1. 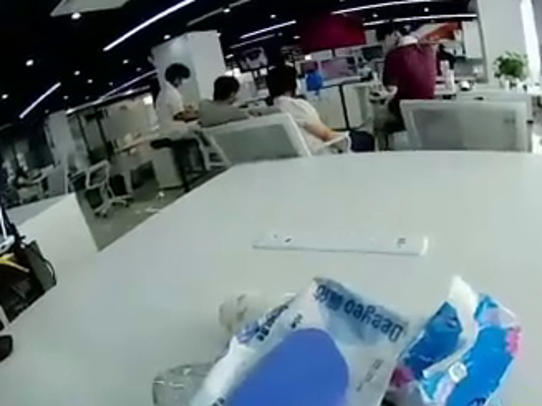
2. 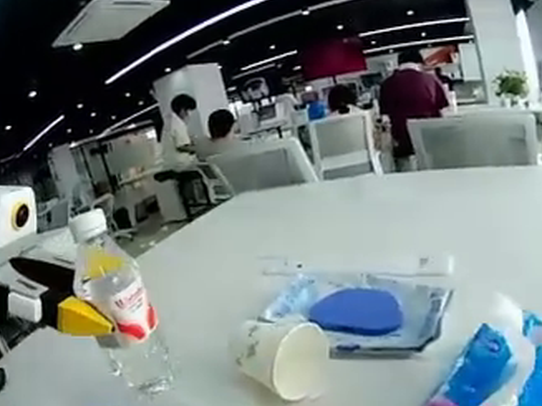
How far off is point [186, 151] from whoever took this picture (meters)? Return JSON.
{"result_m": 3.57}
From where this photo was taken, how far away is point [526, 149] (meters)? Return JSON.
{"result_m": 0.90}
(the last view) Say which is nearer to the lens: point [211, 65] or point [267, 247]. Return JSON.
{"result": "point [267, 247]"}
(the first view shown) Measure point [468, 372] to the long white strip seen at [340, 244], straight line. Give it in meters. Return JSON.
{"result_m": 0.34}
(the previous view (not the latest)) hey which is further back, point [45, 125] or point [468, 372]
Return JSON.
{"result": "point [45, 125]"}
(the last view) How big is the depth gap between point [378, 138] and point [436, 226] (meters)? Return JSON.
{"result_m": 2.31}
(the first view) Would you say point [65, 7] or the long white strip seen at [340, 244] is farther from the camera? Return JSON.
{"result": "point [65, 7]"}
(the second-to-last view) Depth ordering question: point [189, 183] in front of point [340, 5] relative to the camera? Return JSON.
{"result": true}
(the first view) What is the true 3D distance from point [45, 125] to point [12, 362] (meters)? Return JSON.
{"result_m": 6.13}
